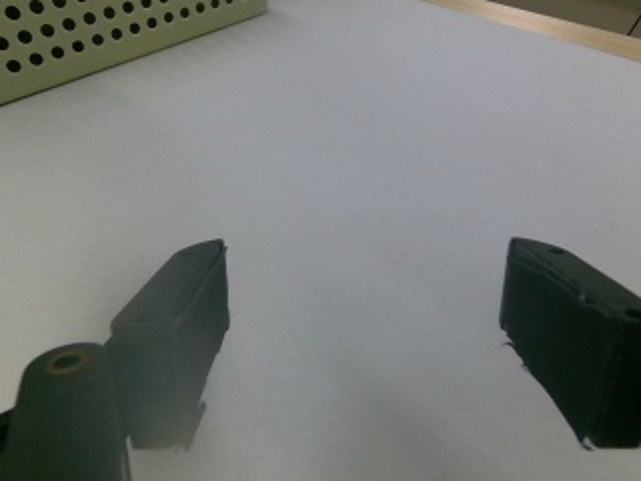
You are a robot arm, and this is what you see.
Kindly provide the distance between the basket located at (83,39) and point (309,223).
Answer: The distance is about 24.2 centimeters.
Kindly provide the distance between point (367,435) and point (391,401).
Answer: The distance is about 1.5 centimeters.
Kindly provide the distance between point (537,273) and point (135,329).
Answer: The distance is about 7.4 centimeters.
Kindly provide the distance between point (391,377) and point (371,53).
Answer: The distance is about 27.3 centimeters.
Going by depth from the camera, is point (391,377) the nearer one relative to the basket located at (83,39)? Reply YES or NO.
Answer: YES
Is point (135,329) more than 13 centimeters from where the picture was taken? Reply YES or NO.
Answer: NO
